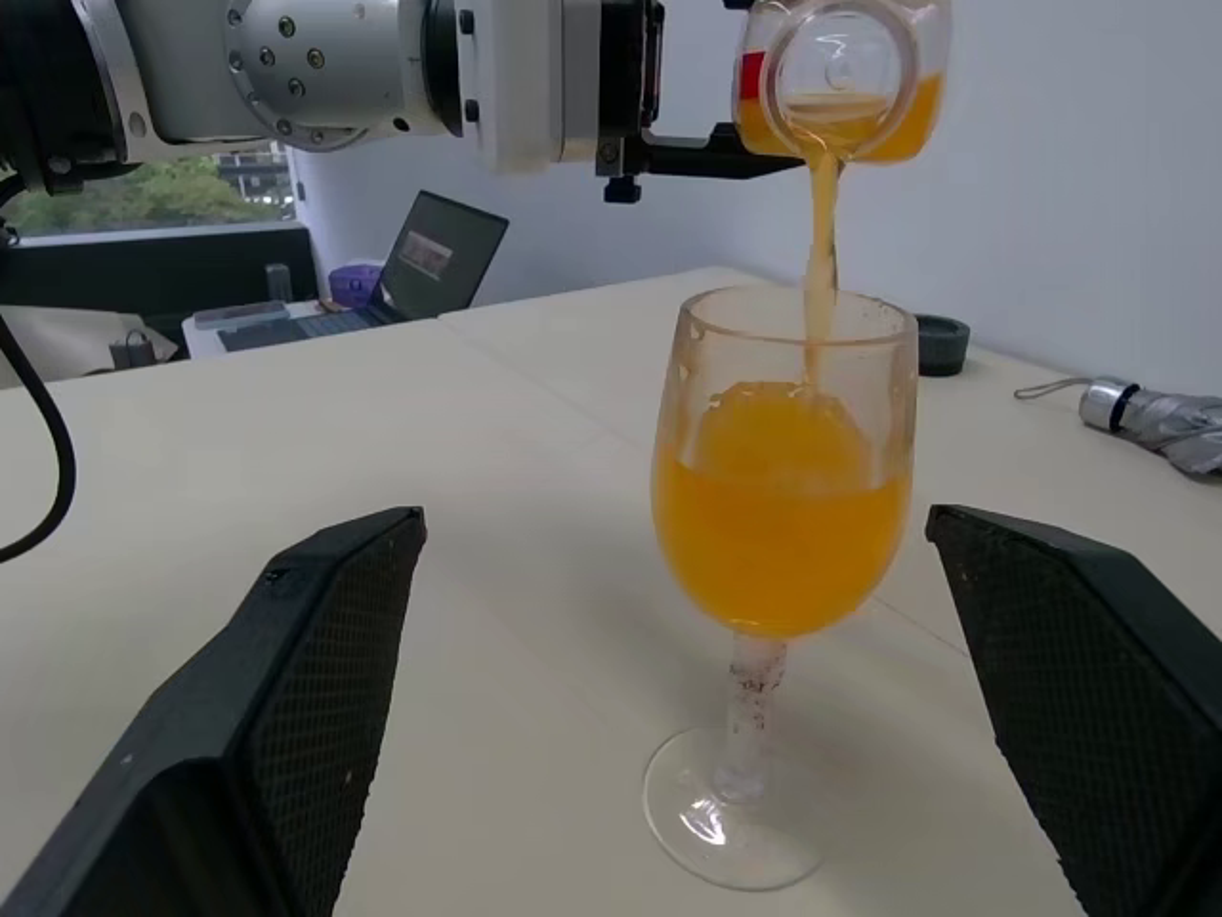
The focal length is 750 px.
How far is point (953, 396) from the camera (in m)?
0.596
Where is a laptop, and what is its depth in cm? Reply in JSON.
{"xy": [443, 253], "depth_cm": 118.3}
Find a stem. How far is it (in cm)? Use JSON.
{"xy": [739, 778], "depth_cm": 26.2}
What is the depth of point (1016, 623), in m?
0.083
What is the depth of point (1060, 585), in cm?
7.5
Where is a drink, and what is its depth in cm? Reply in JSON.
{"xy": [778, 524], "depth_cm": 18.7}
